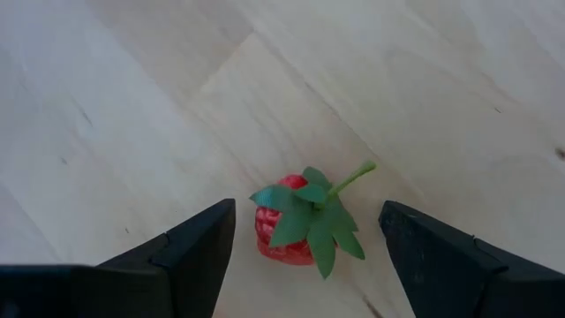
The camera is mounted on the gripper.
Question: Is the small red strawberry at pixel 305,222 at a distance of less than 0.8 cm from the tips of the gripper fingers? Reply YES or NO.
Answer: NO

